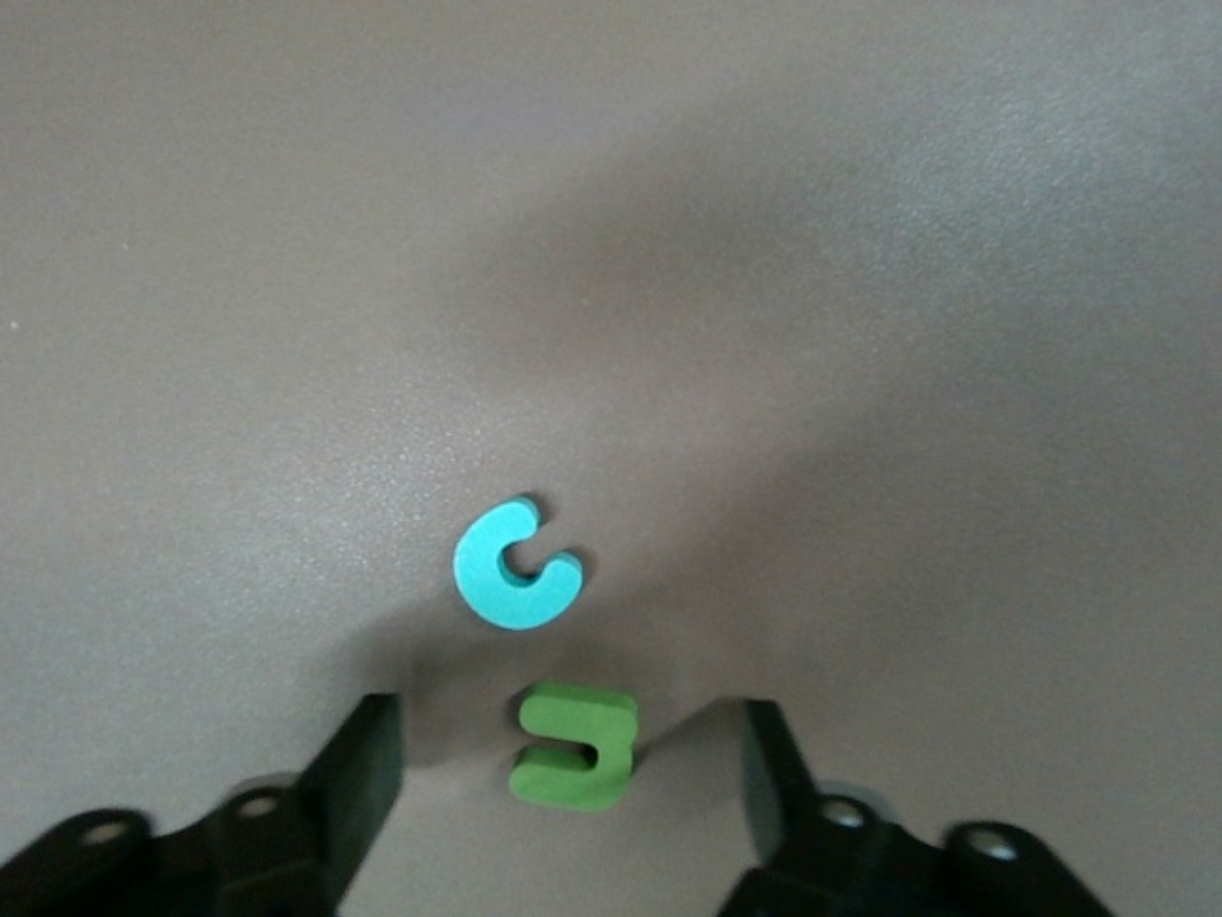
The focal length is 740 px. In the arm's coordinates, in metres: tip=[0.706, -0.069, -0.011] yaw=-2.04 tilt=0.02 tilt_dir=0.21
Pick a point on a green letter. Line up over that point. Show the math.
Green letter: at (575, 747)
Spot straight below the gripper: (570, 746)
Offset right in the picture ~ 0.002 m
Offset up in the picture ~ 0.003 m
Picture right, in the arm's axes = (cos(yaw), sin(yaw)) = (cos(-2.04), sin(-2.04)) = (-0.452, -0.892)
Picture up, in the arm's axes = (-sin(yaw), cos(yaw)) = (0.892, -0.452)
Move = offset right * picture right + offset up * picture up = 0.002 * (-0.452, -0.892) + 0.003 * (0.892, -0.452) = (0.002, -0.003) m
Goal = tip + move = (0.706, -0.069) + (0.002, -0.003) = (0.708, -0.072) m
Length of the move = sqrt(0.002**2 + (-0.003)**2) = 0.004 m
Lined up before moving (within 0.02 m)? 0.004 < 0.02, so yes
